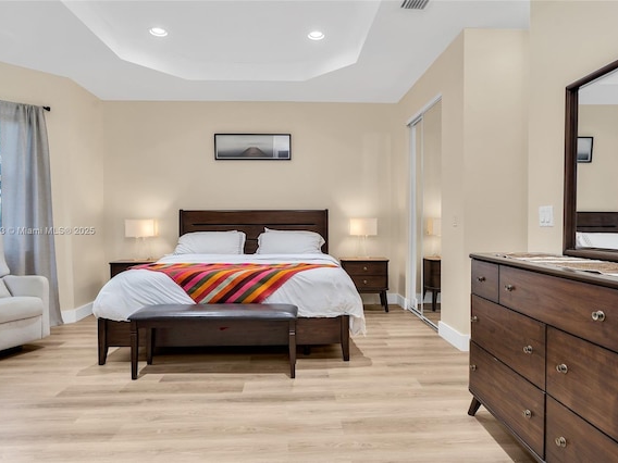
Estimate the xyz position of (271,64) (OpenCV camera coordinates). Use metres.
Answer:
(-0.43, -1.91, 4.30)

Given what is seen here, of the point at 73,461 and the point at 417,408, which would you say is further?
the point at 417,408

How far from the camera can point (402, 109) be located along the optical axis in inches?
191

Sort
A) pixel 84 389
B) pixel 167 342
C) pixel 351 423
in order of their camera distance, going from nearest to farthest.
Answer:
pixel 351 423 < pixel 84 389 < pixel 167 342

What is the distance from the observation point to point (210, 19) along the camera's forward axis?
10.7 feet

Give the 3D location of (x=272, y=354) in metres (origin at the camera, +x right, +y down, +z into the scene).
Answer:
(-0.30, 1.02, 3.11)

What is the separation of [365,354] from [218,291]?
132 centimetres

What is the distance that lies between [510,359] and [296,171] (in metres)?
3.74

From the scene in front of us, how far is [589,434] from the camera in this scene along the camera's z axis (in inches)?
49.0

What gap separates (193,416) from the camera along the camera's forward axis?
2.13 meters

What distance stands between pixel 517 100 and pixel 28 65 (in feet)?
15.4

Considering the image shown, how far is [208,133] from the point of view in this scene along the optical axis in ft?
16.2

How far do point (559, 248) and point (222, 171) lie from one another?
397cm

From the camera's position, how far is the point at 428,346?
11.0 ft

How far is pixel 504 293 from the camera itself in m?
1.76

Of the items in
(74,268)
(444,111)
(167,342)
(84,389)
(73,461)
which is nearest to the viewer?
(73,461)

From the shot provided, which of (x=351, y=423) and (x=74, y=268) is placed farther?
(x=74, y=268)

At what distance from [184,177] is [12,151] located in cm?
180

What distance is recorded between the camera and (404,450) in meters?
1.82

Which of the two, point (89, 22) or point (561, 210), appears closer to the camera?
point (561, 210)

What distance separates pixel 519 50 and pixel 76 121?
462cm

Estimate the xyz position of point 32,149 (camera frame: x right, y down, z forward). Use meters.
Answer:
(-2.87, -0.85, 3.87)

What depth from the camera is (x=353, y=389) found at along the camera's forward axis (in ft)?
8.14
